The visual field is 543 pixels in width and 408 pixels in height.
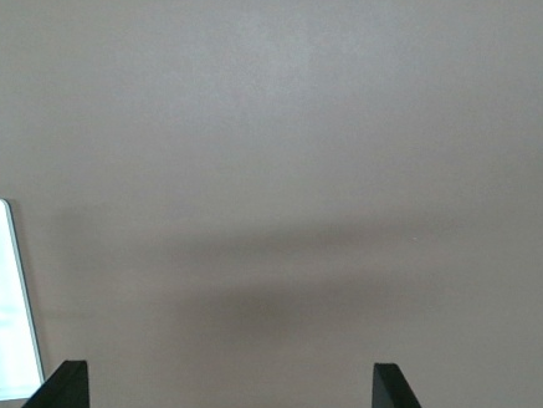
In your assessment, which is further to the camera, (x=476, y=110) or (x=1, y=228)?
(x=1, y=228)

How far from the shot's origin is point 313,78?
0.509m

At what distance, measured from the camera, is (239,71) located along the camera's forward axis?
1.673 feet

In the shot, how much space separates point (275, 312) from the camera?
1.815 ft

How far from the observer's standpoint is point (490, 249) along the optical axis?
533mm

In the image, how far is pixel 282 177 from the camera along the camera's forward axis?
20.75 inches

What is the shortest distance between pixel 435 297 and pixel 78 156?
1.406ft

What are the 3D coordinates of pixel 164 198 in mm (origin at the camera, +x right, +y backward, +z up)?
(-119, -535, 6)

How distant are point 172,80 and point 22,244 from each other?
25.7cm

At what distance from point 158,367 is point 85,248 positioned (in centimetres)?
16.5

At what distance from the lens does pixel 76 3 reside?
0.503m

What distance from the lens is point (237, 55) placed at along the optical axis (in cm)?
50.7

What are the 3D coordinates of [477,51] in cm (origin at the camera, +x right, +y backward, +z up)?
(21.5, -49.9, 15.9)

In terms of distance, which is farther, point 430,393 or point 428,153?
point 430,393

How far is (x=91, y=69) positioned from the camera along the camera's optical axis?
1.687 feet

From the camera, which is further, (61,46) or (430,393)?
(430,393)

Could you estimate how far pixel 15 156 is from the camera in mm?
533

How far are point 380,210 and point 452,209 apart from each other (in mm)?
78

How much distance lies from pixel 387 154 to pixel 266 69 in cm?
15.8

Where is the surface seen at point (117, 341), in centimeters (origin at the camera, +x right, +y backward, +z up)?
(-18.1, -56.6, -16.1)

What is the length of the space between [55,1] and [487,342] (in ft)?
1.993
